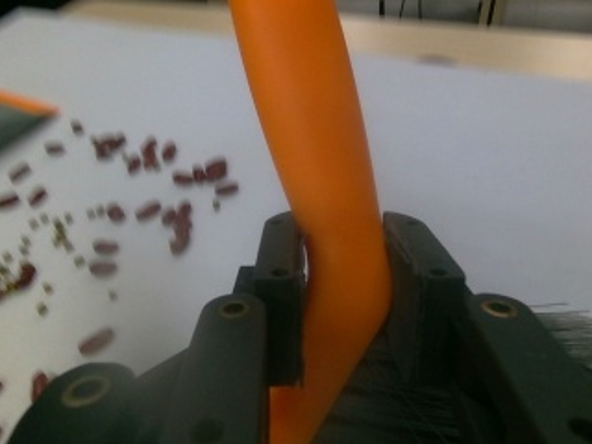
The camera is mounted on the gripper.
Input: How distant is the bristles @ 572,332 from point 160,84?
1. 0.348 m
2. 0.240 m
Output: 1.
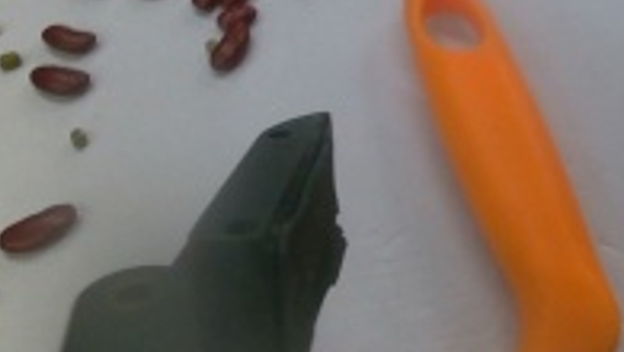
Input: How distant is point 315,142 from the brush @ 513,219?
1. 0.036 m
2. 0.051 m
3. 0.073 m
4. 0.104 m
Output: 3.
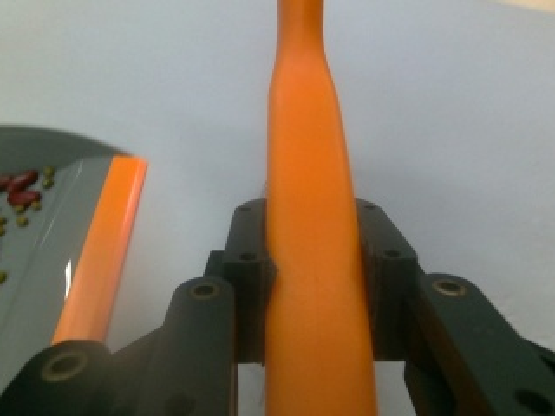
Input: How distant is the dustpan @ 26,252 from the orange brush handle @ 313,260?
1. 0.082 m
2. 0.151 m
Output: 2.
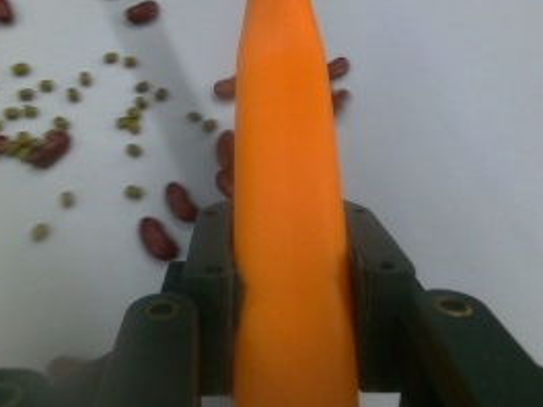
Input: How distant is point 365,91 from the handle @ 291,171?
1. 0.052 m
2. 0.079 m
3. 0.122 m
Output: 3.
